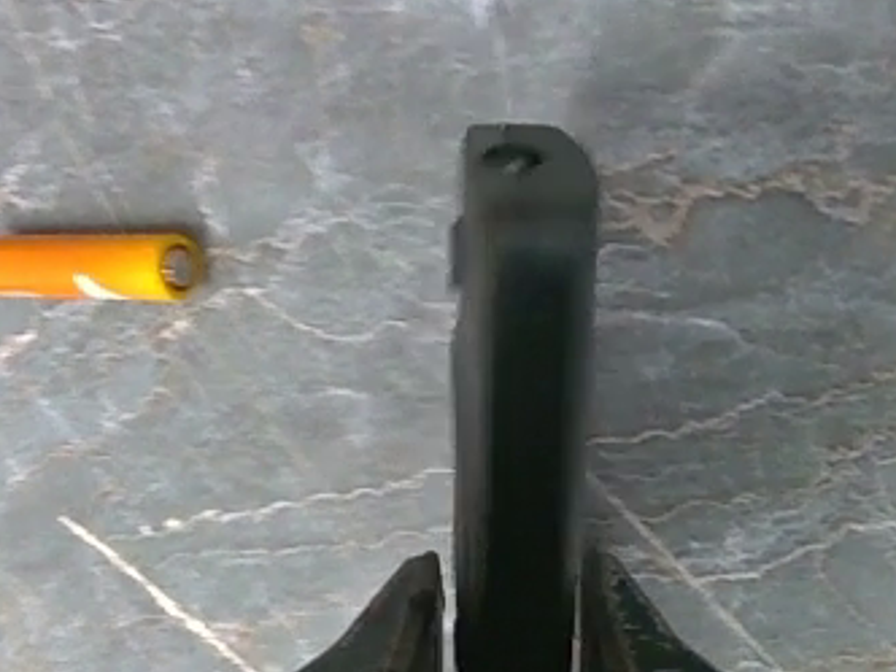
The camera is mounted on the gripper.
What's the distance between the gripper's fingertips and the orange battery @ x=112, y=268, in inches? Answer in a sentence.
The orange battery @ x=112, y=268 is 3.1 in away.

